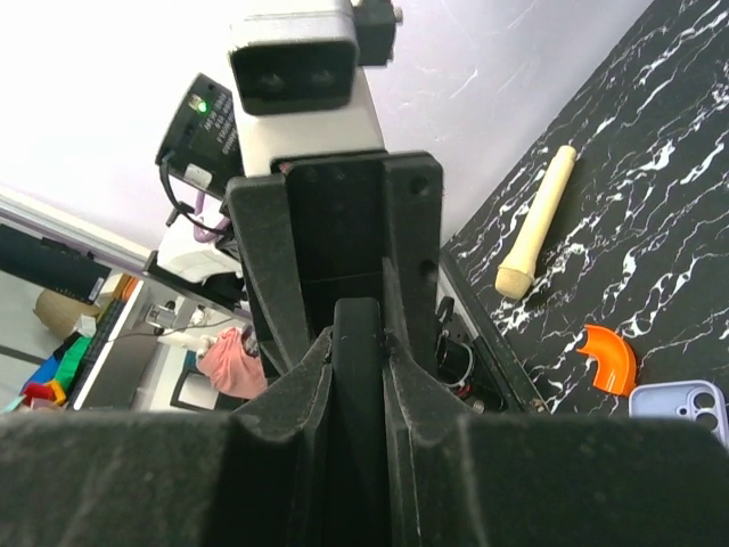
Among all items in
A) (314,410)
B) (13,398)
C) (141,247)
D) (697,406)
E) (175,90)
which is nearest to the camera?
(314,410)

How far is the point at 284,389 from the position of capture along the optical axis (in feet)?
0.299

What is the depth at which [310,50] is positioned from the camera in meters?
0.146

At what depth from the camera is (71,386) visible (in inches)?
93.17

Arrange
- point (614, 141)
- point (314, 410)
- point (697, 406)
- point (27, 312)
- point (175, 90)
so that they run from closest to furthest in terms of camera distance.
1. point (314, 410)
2. point (697, 406)
3. point (614, 141)
4. point (175, 90)
5. point (27, 312)

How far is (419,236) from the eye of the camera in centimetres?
17.1

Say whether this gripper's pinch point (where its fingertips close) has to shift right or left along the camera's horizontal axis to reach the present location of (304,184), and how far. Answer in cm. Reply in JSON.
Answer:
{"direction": "left", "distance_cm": 2.2}

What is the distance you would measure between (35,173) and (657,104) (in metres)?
0.912

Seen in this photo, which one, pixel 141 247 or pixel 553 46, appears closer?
pixel 553 46

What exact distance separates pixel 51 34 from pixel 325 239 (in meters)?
0.676

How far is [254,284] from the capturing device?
0.540 feet

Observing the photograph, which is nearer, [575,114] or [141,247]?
[575,114]

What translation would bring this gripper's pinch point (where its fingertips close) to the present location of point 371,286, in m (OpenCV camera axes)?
(0.004, -0.016, 0.049)

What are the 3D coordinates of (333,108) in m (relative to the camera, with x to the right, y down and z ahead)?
(-0.013, -0.068, 0.178)

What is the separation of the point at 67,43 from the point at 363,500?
0.772 metres

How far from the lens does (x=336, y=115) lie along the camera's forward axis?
0.586 ft

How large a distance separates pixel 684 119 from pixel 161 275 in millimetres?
632

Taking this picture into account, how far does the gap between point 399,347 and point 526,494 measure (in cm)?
9.1

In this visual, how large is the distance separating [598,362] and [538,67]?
0.513 m

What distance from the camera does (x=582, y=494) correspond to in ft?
0.100

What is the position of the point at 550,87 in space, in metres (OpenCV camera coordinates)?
(0.314, -0.323, 0.750)

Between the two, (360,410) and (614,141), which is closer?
(360,410)

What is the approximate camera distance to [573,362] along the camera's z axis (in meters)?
0.508

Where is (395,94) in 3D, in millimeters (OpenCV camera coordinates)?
(50, -298, 722)

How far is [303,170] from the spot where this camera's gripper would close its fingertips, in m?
0.068

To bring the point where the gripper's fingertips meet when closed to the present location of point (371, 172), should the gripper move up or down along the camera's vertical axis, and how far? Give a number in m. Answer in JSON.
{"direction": "up", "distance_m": 0.061}

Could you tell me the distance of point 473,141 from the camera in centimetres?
78.4
